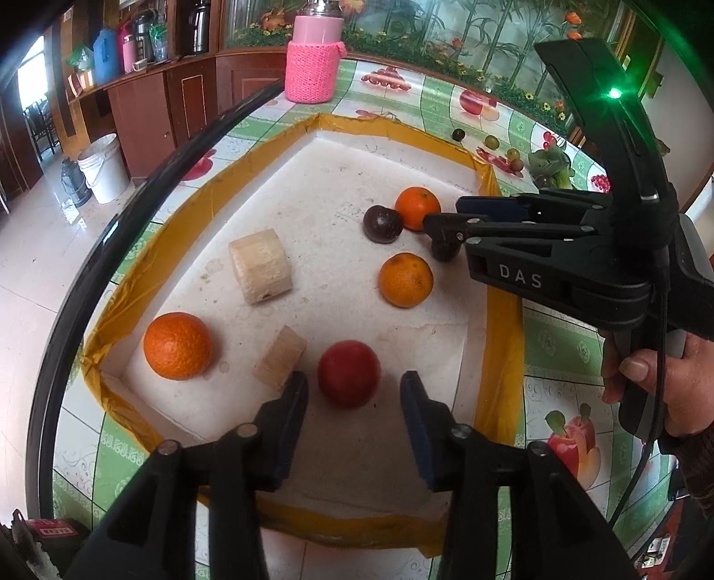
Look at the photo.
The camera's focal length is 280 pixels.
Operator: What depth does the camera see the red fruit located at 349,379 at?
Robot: Close to 113mm.
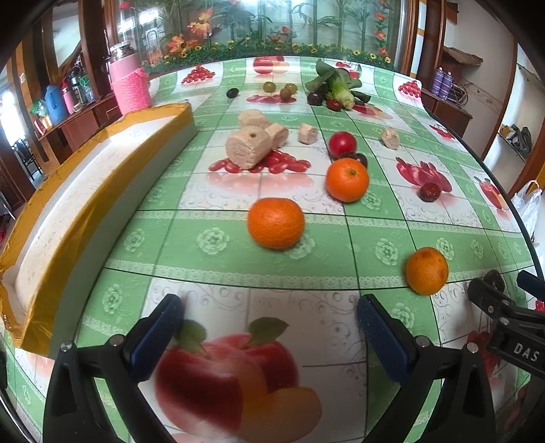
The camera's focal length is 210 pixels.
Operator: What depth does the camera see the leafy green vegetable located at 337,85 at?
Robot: Close to 280mm.
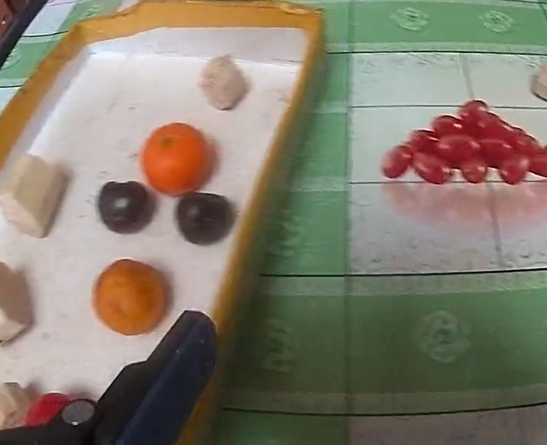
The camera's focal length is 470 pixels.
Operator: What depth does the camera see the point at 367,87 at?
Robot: Close to 247mm.
